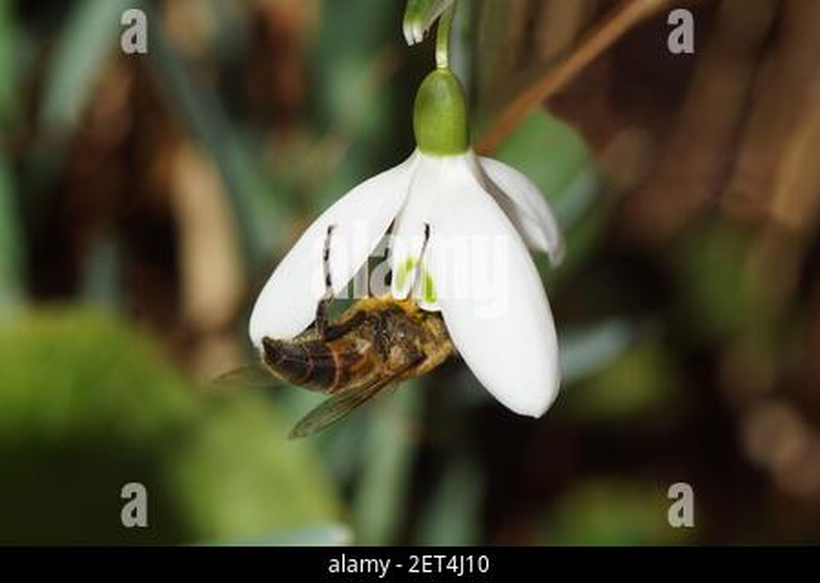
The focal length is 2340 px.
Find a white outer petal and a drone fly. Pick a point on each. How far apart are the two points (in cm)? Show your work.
White outer petal: pixel (492, 297), depth ≈ 14.6 cm
Drone fly: pixel (352, 352), depth ≈ 15.2 cm
Difference in the image plane ≈ 1.0 cm
Depth difference = 15.2 - 14.6 = 0.6 cm
Distance = sqrt(difference in the image plane^2 + depth difference^2) = sqrt(1.0^2 + 0.6^2) = 1.2 cm
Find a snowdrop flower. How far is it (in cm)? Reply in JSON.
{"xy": [451, 257], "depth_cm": 14.7}
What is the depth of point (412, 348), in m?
0.153
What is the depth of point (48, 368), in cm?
18.6
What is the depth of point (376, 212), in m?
0.150
